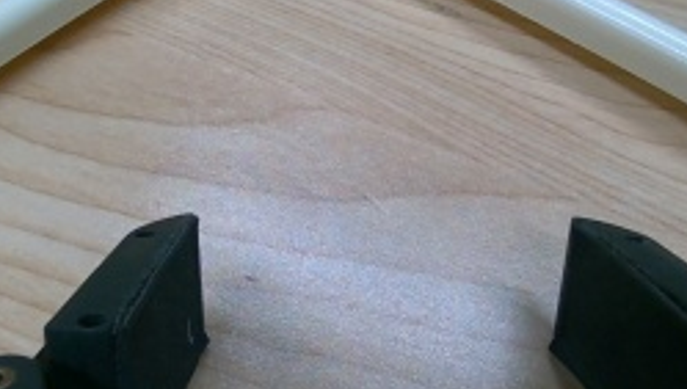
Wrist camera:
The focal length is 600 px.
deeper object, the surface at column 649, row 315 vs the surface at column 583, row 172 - the surface at column 583, row 172
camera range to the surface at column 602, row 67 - 6 inches
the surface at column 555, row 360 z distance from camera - 4 inches
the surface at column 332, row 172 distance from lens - 5 inches
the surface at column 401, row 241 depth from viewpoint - 5 inches
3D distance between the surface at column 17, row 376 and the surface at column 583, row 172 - 4 inches
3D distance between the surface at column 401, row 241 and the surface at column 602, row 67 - 3 inches
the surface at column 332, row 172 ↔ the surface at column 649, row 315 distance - 3 inches
